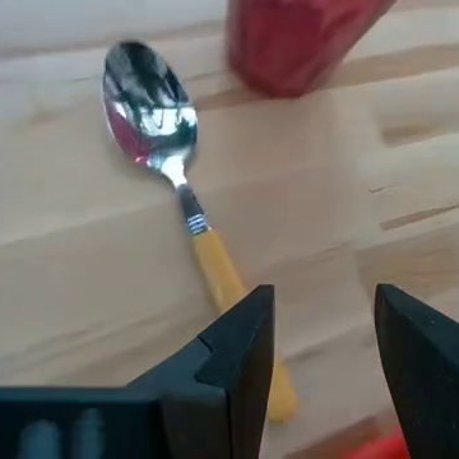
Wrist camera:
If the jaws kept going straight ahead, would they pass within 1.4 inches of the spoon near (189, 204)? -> no
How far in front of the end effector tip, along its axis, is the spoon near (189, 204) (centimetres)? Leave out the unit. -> 10.3
